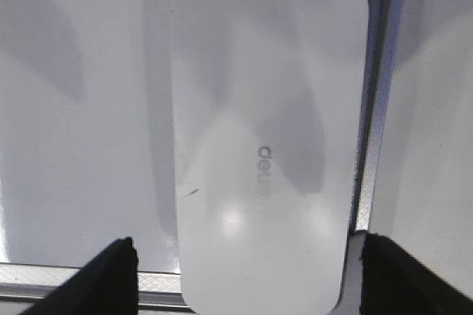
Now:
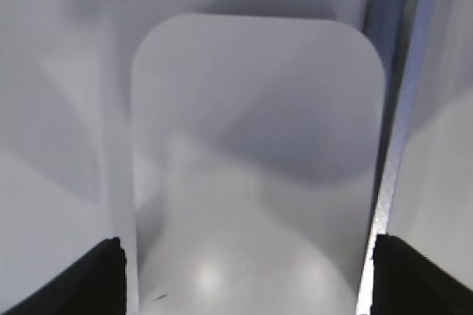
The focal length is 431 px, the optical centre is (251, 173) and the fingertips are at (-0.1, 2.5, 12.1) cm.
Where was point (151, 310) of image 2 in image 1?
[186, 204]
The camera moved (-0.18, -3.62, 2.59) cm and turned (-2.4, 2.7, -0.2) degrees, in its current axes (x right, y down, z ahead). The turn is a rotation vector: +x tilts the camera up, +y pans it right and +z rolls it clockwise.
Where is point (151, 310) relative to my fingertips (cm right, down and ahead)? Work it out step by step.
In image 1: (186, 204)
Lens distortion: small
Corrected for the turn = (186, 204) rotated by (2.4, -2.7, 0.2) degrees = (165, 186)
Disparity in y = 186 - 310 = -124 px
Pixels from centre = 186 - 173 = 13 px
Depth = (focal length × move down - pixels from centre × move ahead) / disparity = (431 × (-3.62) - 13 × 2.59) / (-124) = (-1560.22 - 33.67) / (-124) = -1593.89 / (-124) = 12.9 cm
Right of the camera = (x - centre x) × depth / focal length = (151 - 251) × 12.9 / 431 = -3.0 cm
Down from the camera = (y - centre y) × depth / focal length = (310 - 173) × 12.9 / 431 = 4.1 cm
Offset = (right, down, depth) - fingertips = (-3.0, 4.1, 12.9) - (-0.1, 2.5, 12.1) = (-2.9, 1.6, 0.8) cm
Would the fingertips close on that exact spot? maybe
